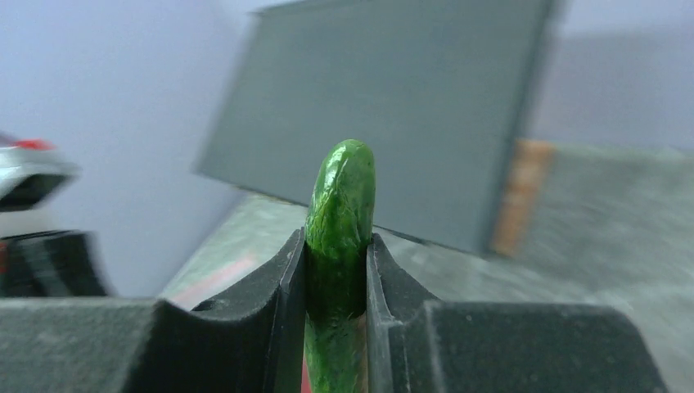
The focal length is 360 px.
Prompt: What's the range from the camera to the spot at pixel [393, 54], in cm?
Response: approx. 38.9cm

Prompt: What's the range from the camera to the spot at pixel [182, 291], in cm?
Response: approx. 75.9cm

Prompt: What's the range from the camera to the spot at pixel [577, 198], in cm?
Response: approx. 51.5cm

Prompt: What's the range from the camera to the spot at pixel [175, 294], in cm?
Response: approx. 76.3cm

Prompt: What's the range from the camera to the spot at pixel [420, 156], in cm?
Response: approx. 33.2cm

